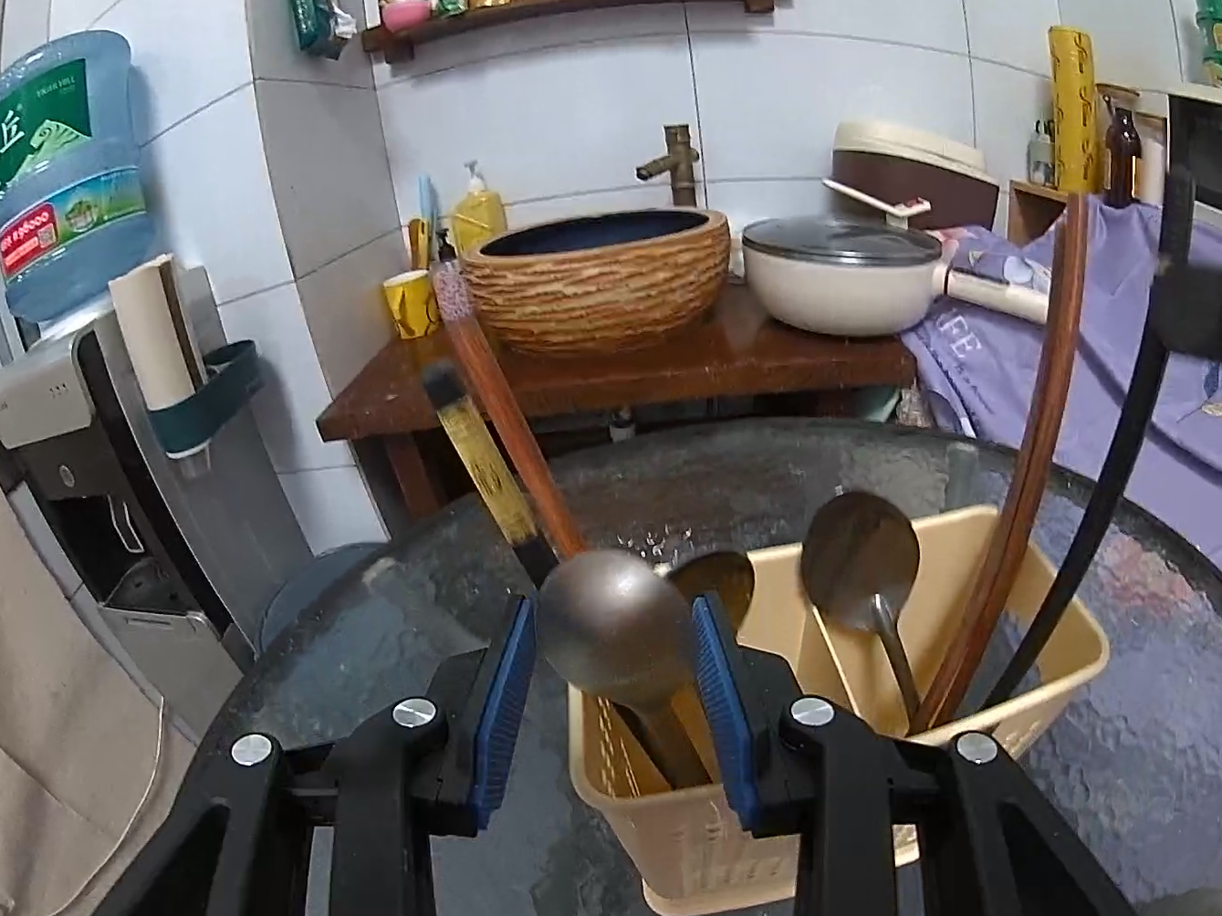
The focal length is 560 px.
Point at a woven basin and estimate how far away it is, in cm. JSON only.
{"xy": [595, 284], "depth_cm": 62.7}
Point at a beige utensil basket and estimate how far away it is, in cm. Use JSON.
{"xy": [691, 852], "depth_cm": 12.5}
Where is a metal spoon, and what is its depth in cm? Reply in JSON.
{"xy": [615, 625], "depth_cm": 11.4}
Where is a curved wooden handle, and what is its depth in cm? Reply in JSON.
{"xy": [1066, 292], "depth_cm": 12.5}
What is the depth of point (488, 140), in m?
0.901
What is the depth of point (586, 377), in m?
0.668
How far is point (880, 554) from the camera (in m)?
0.148
